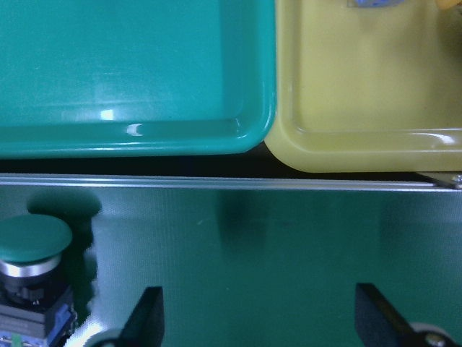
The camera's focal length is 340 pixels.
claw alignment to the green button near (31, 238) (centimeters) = 11.9 to the left, 2.1 up
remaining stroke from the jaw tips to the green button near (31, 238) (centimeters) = 2.1
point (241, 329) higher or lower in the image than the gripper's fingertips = lower
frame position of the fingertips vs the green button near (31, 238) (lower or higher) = lower
